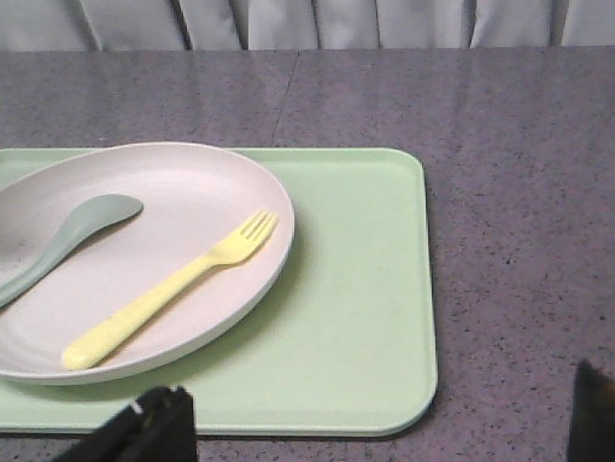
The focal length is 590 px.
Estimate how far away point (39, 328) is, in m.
0.360
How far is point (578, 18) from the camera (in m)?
0.650
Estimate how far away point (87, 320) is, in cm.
36.4
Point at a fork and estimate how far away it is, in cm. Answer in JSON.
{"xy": [167, 294], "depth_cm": 37.3}
